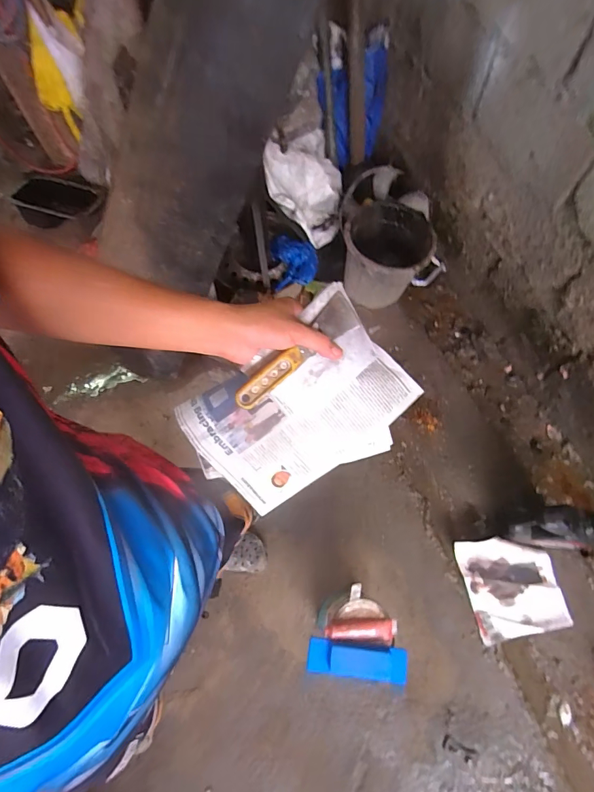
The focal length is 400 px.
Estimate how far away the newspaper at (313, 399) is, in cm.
50.8
